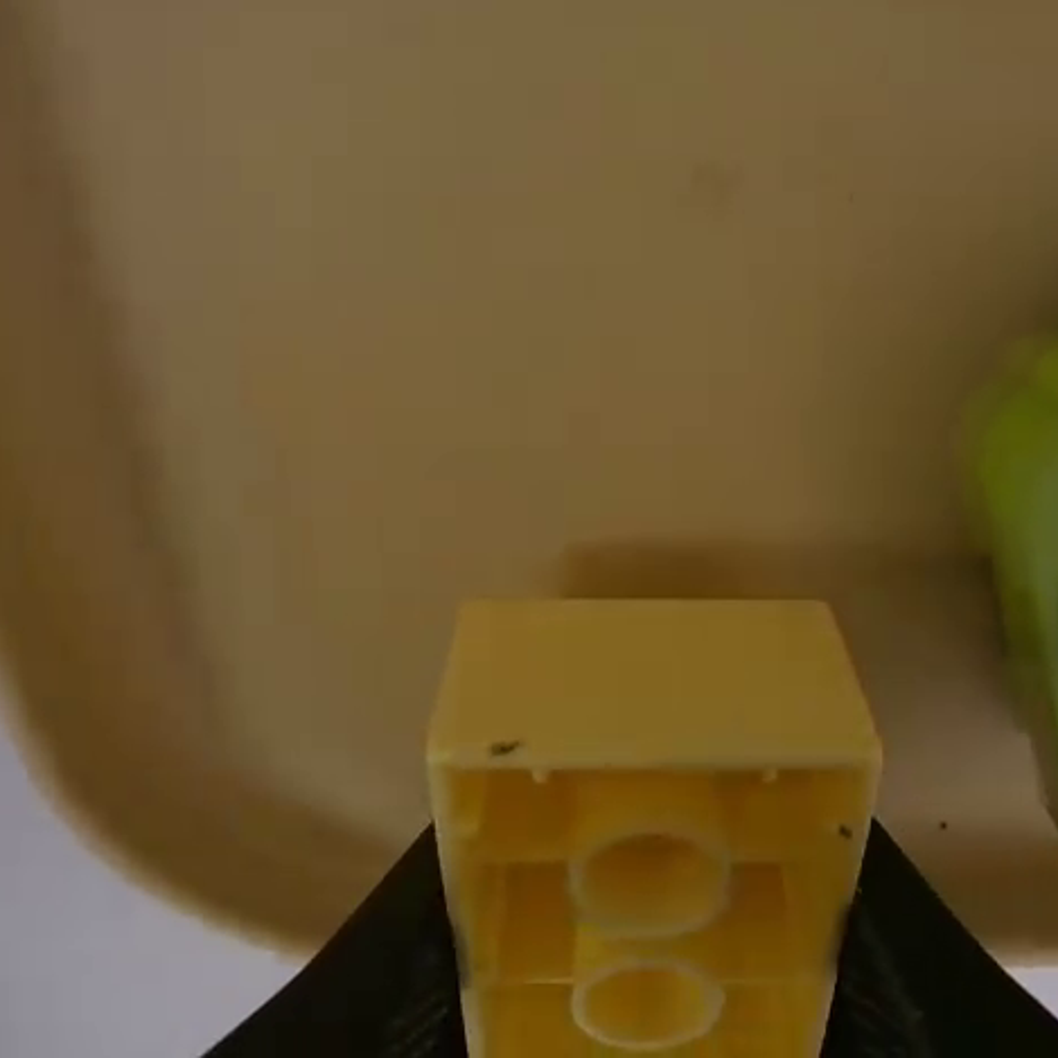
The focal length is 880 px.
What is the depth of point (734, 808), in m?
0.07
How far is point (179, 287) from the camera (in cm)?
7.2
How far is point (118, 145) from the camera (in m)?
0.07
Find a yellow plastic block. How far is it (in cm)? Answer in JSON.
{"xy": [653, 770], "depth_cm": 6.4}
